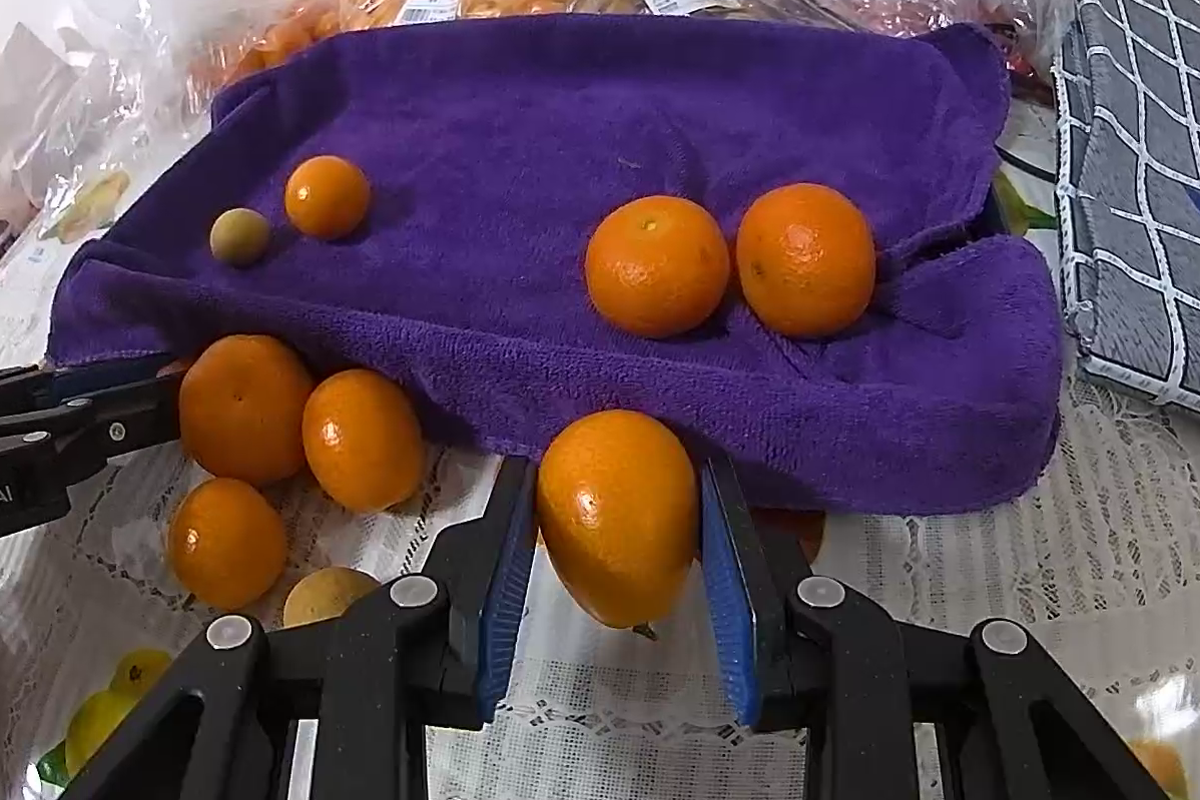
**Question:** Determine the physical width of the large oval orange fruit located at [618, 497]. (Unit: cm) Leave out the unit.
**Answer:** 2.8

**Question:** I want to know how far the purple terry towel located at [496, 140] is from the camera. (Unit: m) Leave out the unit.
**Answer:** 0.259

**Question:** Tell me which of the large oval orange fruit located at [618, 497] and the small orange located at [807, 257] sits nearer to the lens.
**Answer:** large oval orange fruit

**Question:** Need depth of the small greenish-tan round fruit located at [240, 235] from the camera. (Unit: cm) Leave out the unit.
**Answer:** 20.9

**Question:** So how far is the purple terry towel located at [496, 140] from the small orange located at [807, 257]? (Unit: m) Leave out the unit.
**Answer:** 0.162

